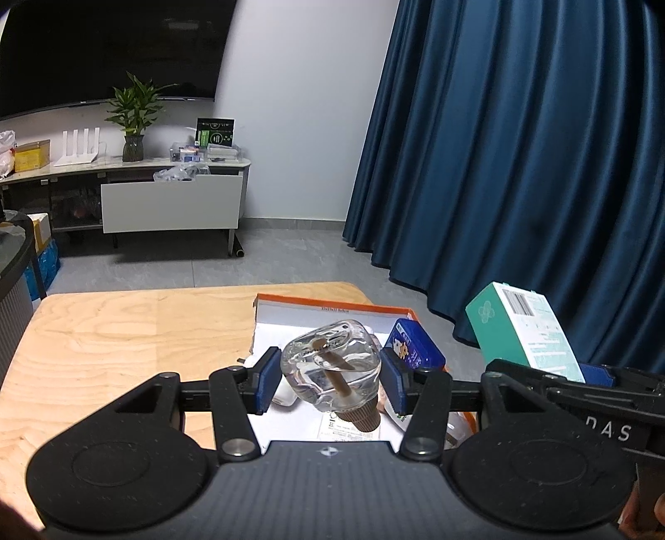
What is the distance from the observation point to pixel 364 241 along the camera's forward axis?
1796 millimetres

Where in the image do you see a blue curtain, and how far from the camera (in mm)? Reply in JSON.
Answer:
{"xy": [520, 166], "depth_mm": 925}

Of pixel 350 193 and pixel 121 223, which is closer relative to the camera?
pixel 121 223

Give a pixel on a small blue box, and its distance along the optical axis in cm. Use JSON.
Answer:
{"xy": [414, 349], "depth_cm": 37.8}

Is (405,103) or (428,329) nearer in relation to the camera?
(428,329)

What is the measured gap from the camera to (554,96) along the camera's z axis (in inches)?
28.16

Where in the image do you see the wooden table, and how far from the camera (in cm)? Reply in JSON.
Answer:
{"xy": [125, 332], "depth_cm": 35.8}

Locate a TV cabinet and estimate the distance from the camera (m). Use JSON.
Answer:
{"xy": [166, 195], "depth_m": 1.069}

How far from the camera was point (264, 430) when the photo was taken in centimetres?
29.0

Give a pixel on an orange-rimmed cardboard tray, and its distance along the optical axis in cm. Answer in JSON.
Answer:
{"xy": [333, 310], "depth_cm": 43.9}

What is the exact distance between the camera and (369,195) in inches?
66.16

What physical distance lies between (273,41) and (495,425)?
182.1 centimetres

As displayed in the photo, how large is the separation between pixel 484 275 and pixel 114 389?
46.54 inches

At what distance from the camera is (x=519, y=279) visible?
1007 mm

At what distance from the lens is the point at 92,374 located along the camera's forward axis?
0.28m

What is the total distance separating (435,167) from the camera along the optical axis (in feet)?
4.22

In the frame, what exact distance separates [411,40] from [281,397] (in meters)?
1.79

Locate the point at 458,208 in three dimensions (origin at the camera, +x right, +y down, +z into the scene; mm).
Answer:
(547, -335, 1247)

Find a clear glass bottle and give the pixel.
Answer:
[333, 366]

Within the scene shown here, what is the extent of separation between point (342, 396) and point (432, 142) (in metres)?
1.44

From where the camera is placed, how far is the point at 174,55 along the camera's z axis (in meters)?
1.05

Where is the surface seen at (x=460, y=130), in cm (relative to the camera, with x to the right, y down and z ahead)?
(56.4, -68.1, 116.7)

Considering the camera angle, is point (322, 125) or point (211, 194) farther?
point (322, 125)
